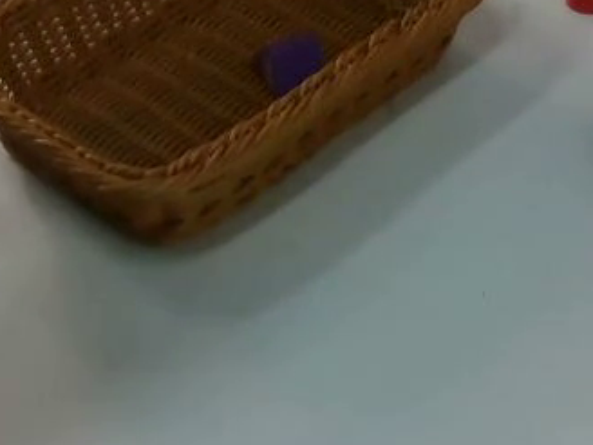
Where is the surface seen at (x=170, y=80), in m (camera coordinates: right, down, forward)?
(-0.075, -0.084, 0.664)

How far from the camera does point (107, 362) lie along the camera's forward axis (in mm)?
507

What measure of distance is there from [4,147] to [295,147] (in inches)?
6.62

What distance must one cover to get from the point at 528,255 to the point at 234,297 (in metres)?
0.15

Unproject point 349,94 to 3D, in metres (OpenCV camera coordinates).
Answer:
(0.028, -0.067, 0.592)

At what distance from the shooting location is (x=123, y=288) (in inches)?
21.35

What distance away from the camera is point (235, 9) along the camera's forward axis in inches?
28.22

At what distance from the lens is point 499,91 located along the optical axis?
65.4 centimetres

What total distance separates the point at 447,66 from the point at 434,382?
0.25m

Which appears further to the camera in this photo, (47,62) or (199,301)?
(47,62)

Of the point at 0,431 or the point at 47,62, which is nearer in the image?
the point at 0,431

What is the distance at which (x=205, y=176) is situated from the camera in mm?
517

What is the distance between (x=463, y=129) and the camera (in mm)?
629

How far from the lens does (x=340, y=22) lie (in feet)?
2.31

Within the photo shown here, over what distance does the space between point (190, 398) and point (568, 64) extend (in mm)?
327

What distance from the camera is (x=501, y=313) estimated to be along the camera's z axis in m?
0.52

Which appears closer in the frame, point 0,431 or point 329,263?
point 0,431

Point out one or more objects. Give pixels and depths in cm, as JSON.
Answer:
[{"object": "block", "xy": [288, 60], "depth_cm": 62.7}, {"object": "basket", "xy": [317, 94], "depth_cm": 55.7}]
